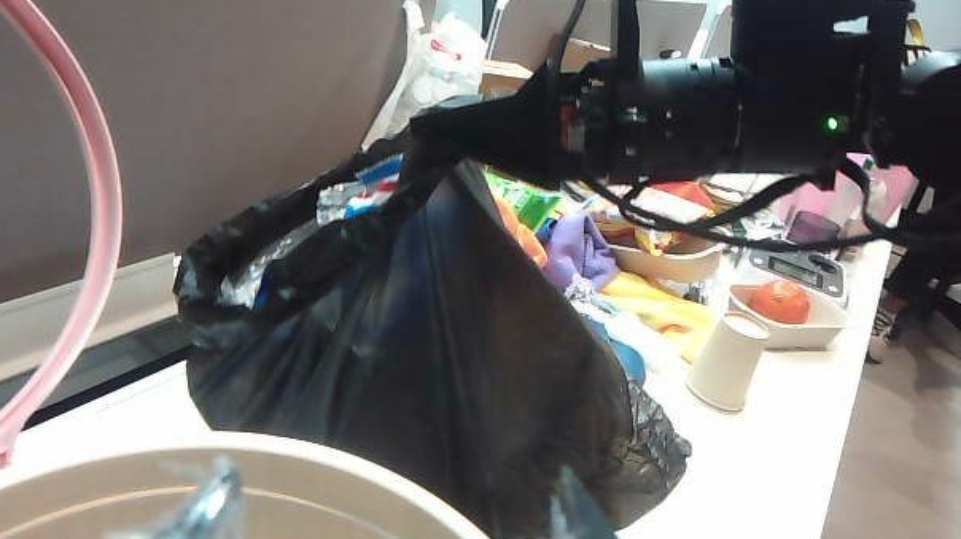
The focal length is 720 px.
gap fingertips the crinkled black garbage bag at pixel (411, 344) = 30.5 cm
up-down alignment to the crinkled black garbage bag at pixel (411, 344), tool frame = down: 17.9 cm
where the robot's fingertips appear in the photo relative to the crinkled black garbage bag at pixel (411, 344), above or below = below
